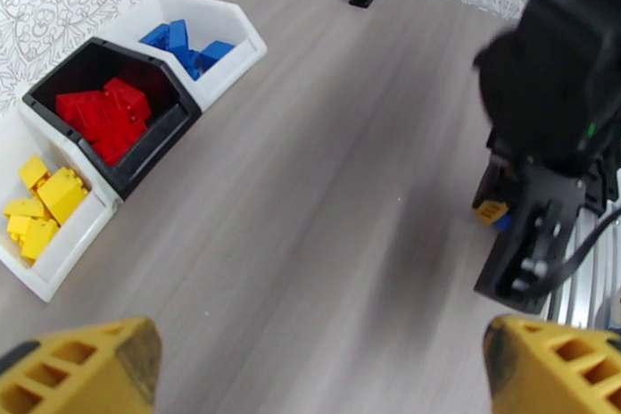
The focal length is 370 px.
Question: In the tool frame, what's the up-or-down component of the offset to the black bin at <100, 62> from the tool axis? Report lengths in cm.
Answer: Up: 2 cm.

Question: The black bin sits on which side of the fingers, left or right?
Answer: Left.

Question: How far should the end effector advance along its axis to be level with the black bin? Report lengths in cm.
Answer: ~33 cm.

Question: Could you estimate how far the yellow brick at <62, 194> is from the camera? Report lengths in cm.
Answer: ~27 cm.

